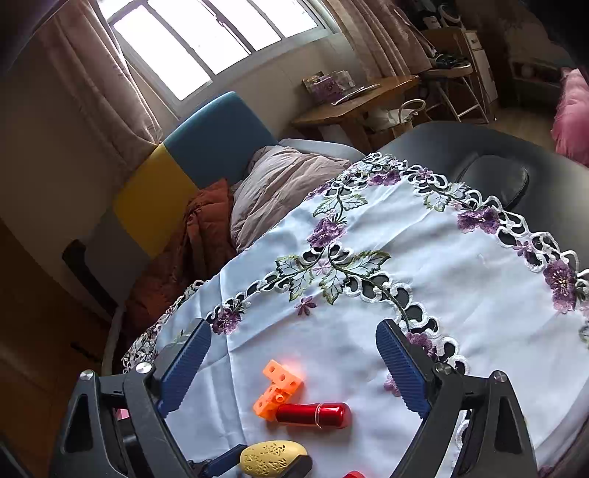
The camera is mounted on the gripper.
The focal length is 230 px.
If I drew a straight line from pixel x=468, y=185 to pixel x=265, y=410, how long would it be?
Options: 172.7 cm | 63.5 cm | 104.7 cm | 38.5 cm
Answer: 38.5 cm
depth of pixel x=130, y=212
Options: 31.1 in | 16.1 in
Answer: 31.1 in
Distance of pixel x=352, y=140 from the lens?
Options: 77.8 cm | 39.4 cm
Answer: 77.8 cm
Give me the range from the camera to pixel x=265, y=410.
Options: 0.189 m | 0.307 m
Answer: 0.189 m
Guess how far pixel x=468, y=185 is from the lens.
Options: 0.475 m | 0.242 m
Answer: 0.242 m
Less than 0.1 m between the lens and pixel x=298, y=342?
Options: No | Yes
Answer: No
